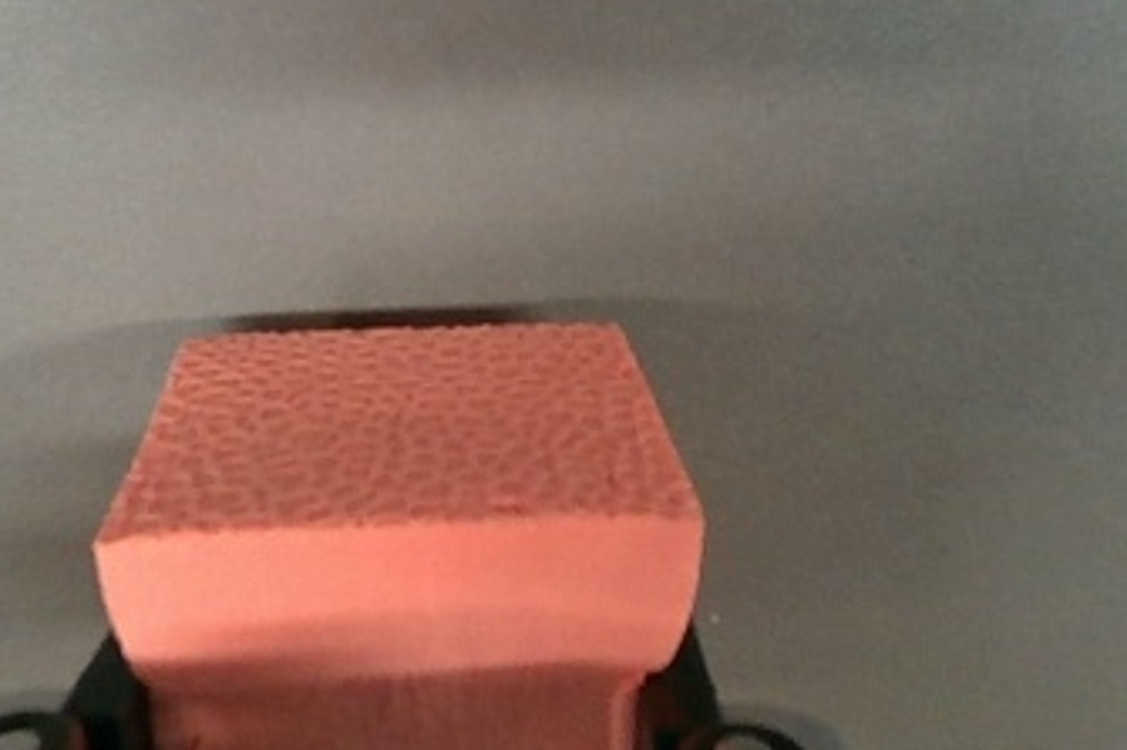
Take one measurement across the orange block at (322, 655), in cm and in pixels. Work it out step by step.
True size ~ 5.3 cm
Opposite edges: (129, 655), (667, 655)
Apparent size = 667 - 129 = 538 px
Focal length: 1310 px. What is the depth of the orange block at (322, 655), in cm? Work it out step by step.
Depth = focal length * true size / apparent size = 1310 * 5.3 / 538 = 12.9 cm
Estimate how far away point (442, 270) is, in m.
0.195
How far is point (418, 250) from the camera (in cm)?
19.4
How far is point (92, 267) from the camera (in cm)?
18.9
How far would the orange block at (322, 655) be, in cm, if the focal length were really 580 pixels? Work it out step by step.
Depth = focal length * true size / apparent size = 580 * 5.3 / 538 = 5.7 cm
